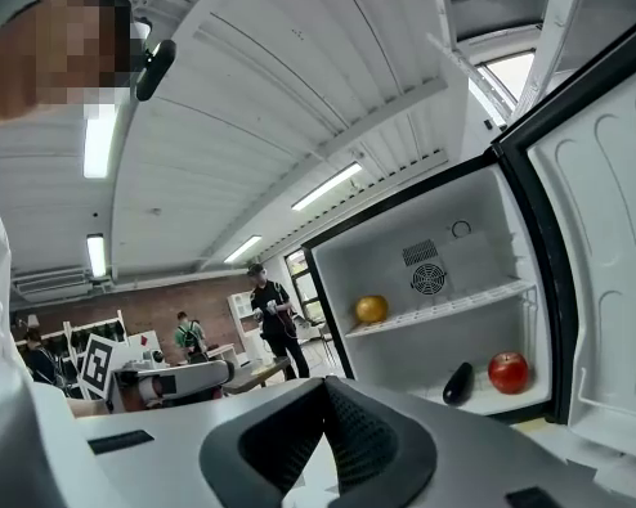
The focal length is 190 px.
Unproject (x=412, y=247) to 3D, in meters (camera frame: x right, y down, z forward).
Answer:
(0.250, -0.021, 0.487)

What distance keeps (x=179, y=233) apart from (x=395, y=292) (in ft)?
11.706

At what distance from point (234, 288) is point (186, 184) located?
10.818 feet

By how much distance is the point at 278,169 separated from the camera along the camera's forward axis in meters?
2.553

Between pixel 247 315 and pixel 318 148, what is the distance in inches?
154.86

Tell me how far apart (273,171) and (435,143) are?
274.4 cm

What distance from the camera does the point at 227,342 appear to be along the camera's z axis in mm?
4106

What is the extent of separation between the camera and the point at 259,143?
79.34 inches

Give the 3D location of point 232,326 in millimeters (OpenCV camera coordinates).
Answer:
(-2128, 1732, 4368)

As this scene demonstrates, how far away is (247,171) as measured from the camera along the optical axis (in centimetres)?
237.8

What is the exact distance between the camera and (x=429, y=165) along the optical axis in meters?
3.235

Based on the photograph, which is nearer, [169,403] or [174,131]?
[169,403]

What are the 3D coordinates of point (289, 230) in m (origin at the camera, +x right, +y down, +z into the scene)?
(-0.667, -0.540, 4.491)

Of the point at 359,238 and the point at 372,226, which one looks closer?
the point at 372,226

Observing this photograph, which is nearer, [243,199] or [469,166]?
[469,166]

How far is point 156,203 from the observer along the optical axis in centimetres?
211.1

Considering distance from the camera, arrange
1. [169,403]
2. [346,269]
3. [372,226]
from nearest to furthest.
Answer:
[169,403] → [372,226] → [346,269]

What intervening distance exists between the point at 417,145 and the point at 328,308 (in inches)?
139.67

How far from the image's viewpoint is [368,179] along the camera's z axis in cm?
360.9

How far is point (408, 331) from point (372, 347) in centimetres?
11.0

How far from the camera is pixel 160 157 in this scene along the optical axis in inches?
62.09

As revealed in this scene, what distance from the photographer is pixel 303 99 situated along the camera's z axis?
165.5 centimetres

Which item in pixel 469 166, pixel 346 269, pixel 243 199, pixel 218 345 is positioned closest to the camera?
pixel 469 166
